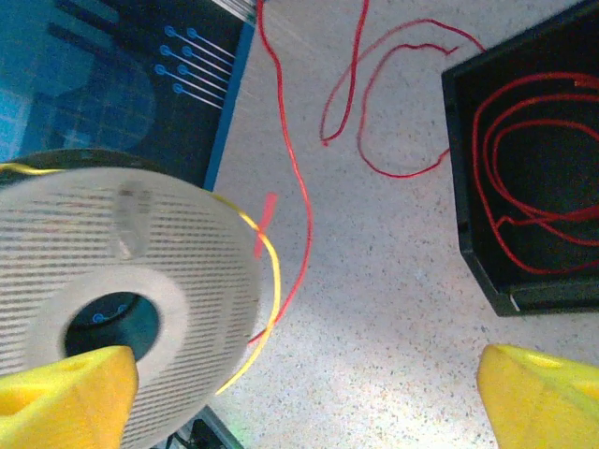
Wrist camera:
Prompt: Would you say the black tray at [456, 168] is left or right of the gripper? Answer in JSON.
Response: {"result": "right"}

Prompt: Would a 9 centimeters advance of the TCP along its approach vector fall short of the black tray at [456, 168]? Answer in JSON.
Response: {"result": true}

